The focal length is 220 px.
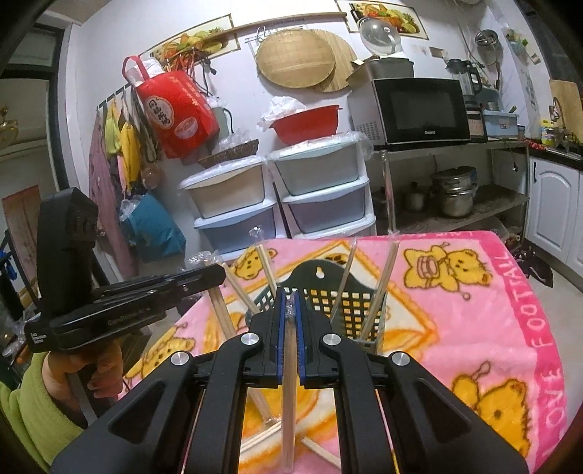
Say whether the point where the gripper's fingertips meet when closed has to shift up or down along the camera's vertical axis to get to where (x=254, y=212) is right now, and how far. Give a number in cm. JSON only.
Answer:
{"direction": "up", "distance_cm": 13.7}

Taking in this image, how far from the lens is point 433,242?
1.677ft

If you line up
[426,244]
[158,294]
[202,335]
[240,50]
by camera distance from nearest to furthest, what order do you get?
[158,294] → [202,335] → [426,244] → [240,50]

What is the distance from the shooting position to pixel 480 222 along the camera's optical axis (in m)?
0.90

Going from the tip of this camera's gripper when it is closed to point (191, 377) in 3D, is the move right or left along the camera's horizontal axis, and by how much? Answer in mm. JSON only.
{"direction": "left", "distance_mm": 35}

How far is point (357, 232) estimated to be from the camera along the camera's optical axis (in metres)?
0.85

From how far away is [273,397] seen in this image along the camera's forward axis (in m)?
0.27

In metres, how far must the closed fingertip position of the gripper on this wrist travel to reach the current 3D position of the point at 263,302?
0.20

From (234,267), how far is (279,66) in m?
0.95

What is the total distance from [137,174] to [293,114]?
849 millimetres

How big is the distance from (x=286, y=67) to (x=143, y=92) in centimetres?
66.9

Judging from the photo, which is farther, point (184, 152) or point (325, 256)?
point (184, 152)

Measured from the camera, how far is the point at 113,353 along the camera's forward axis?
0.11 meters

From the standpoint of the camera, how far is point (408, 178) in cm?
110.3

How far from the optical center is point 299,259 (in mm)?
634

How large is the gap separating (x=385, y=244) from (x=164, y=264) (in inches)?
45.71

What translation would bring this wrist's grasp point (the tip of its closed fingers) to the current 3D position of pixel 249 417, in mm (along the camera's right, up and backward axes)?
(-57, -215, -111)

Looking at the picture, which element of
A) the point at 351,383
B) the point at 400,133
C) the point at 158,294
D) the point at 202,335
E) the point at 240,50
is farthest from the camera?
the point at 240,50

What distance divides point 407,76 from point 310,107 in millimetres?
504

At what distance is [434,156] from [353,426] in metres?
1.44

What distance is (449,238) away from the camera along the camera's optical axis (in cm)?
49.7

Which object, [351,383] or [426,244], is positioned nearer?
[351,383]

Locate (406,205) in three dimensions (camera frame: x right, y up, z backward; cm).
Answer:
(60.5, 17.7, -103.1)

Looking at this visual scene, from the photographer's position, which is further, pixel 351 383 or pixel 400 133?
pixel 400 133

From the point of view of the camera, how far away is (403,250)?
20.50 inches

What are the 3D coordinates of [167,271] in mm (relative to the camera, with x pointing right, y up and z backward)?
(-717, -188, -1176)

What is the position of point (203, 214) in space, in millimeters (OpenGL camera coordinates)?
(-348, 103, -860)
